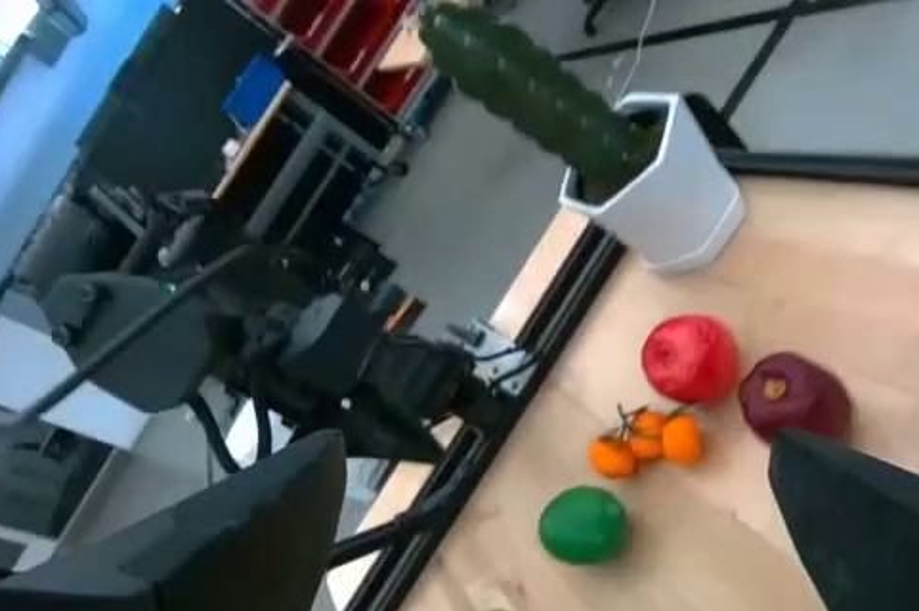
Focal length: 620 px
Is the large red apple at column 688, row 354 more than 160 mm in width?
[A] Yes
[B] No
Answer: [B]
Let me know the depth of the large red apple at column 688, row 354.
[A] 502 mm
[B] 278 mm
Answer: [A]
